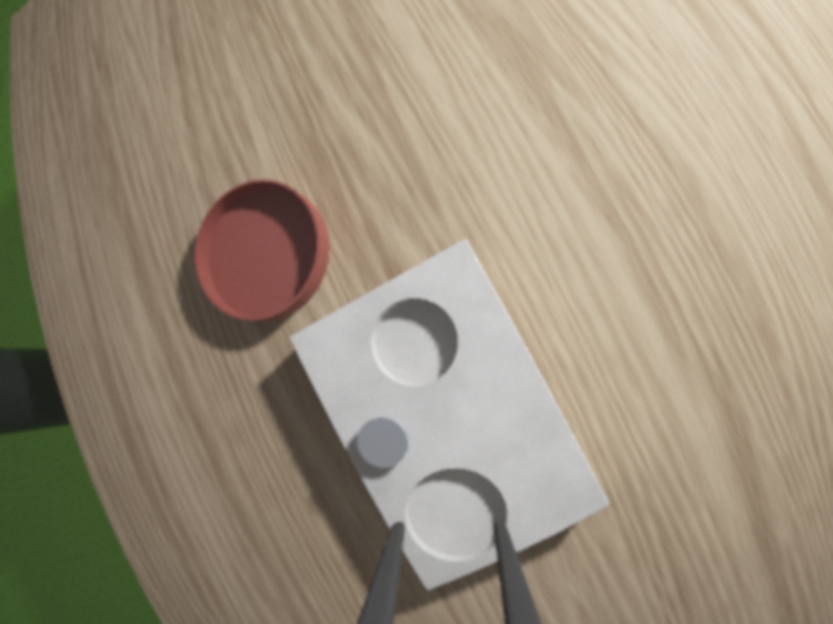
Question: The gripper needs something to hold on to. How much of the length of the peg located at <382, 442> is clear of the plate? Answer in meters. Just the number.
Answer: 0.007

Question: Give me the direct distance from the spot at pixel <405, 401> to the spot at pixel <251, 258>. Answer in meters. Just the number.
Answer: 0.133

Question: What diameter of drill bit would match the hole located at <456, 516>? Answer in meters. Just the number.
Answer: 0.054

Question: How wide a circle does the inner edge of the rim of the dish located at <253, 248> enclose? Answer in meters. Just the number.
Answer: 0.082

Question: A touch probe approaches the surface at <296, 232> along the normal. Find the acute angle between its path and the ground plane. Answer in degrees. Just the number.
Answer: 90

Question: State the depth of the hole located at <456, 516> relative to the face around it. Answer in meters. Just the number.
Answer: 0.008

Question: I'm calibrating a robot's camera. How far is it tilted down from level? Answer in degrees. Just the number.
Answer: 80

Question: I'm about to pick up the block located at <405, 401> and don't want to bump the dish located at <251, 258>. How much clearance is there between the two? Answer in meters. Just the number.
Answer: 0.017

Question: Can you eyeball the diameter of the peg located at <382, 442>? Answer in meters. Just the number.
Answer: 0.027

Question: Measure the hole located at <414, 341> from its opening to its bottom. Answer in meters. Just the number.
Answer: 0.010

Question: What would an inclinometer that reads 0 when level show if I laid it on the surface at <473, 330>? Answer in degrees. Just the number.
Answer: 0

